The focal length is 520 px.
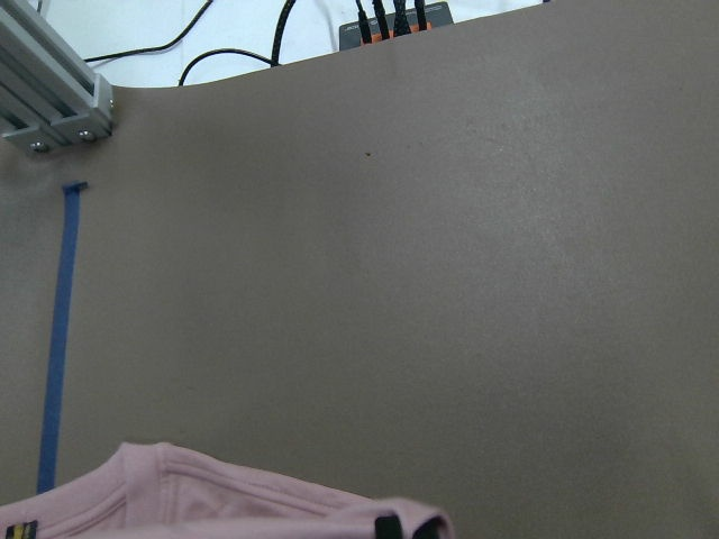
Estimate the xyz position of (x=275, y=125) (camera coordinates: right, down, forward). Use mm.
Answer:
(-51, -86, 314)

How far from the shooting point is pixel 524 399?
0.772 ft

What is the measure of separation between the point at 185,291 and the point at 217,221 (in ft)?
0.143

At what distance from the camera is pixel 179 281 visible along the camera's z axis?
0.950 ft

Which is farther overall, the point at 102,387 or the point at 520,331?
the point at 102,387

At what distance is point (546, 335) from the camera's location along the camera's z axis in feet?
0.797

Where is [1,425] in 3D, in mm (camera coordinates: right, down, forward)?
(-194, 85, 279)

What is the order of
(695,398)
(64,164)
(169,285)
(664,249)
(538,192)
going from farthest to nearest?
1. (64,164)
2. (169,285)
3. (538,192)
4. (664,249)
5. (695,398)

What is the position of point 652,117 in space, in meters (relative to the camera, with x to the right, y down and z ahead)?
(0.152, -0.079, 0.271)

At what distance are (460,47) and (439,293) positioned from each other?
6.04 inches

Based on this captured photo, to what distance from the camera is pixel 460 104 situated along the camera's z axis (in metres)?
0.296

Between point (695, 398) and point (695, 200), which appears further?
point (695, 200)

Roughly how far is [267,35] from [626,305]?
0.399m

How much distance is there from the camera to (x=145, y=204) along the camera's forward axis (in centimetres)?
31.1

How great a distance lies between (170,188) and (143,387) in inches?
4.65

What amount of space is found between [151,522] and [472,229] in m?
0.212

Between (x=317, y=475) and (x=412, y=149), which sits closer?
(x=317, y=475)

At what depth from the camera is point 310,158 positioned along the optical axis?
302 mm

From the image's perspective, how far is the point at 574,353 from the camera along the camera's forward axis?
0.780 ft

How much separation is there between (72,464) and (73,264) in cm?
11.3

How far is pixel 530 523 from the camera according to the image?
0.217 meters

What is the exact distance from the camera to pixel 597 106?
279 millimetres

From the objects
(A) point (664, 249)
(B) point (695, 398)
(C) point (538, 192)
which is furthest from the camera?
(C) point (538, 192)
